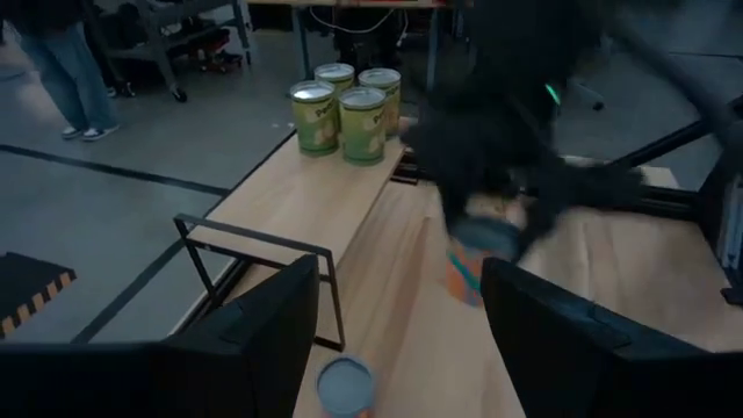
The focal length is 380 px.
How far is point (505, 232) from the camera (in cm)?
29.5
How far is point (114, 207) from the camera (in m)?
2.215
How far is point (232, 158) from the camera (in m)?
2.609
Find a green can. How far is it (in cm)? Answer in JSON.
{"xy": [314, 93], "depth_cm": 56.1}
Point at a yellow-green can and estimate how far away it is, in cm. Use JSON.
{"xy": [333, 73], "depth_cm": 61.6}
